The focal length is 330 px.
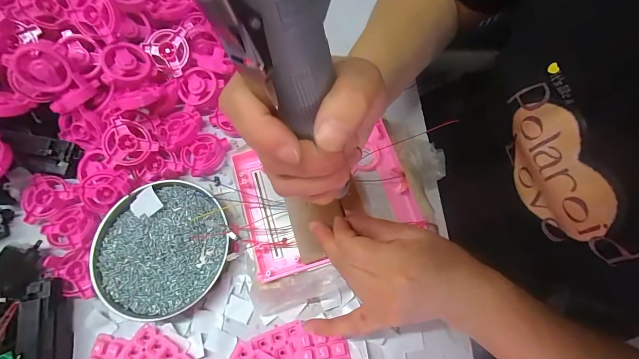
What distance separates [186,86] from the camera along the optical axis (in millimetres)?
390

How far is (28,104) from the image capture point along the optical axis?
1.172ft

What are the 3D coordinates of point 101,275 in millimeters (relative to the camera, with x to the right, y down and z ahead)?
(-216, 95, 323)

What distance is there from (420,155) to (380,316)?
178mm

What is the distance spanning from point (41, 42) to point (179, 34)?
0.135 metres

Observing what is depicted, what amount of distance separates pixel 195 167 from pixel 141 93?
4.02 inches

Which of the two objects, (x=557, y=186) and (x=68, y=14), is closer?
(x=557, y=186)

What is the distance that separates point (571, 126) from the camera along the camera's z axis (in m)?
0.220

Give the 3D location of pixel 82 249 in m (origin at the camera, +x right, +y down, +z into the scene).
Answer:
(-0.244, 0.072, 0.335)

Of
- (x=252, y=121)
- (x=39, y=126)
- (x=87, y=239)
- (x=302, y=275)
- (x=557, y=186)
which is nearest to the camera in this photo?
(x=252, y=121)

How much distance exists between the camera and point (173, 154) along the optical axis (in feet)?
1.215

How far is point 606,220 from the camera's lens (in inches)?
8.01

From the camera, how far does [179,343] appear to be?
312 mm

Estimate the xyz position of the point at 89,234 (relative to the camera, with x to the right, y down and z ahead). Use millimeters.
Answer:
(-245, 58, 345)

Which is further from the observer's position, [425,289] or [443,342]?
[443,342]

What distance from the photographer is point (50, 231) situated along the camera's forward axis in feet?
1.134

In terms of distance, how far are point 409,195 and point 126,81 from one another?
1.082 ft

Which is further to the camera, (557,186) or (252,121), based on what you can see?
(557,186)

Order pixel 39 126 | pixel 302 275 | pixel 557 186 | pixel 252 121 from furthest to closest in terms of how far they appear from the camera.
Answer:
pixel 39 126
pixel 302 275
pixel 557 186
pixel 252 121

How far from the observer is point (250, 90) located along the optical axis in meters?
0.146

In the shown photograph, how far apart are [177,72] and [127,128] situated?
3.42 inches

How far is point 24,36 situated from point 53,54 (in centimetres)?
5.2

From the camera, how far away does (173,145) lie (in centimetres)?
36.8
